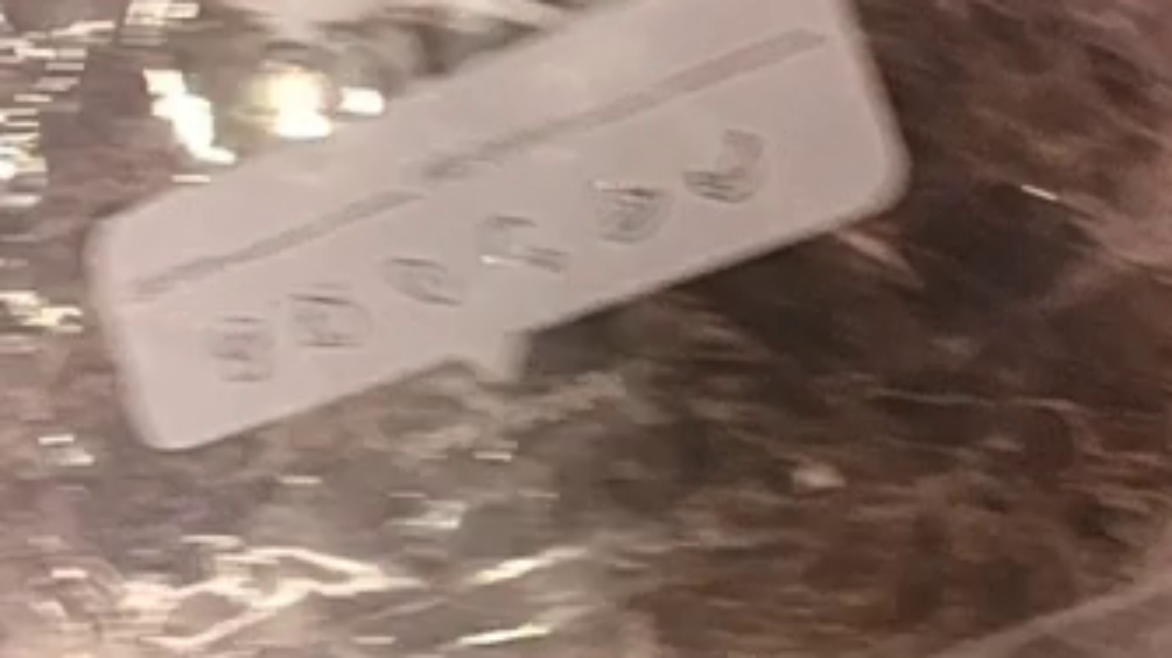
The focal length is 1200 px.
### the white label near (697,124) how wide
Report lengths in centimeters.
3.5 cm

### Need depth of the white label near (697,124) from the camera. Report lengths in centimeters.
14.7 cm

